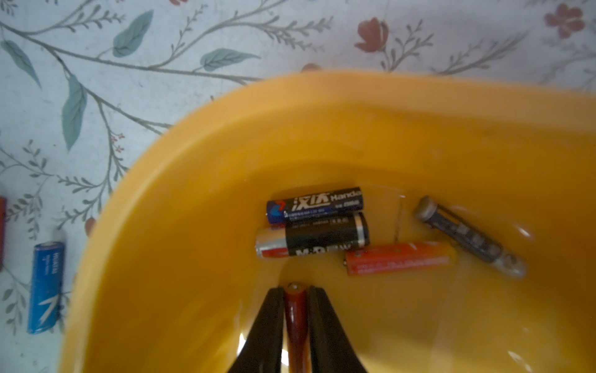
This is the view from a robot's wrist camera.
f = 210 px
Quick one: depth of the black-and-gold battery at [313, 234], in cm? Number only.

9.0

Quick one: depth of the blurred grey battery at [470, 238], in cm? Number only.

8.7

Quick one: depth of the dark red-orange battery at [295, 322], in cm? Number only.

7.9

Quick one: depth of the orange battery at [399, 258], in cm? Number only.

8.9

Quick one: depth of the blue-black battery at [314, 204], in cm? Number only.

9.2

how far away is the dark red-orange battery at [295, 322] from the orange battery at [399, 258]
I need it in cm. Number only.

4.9

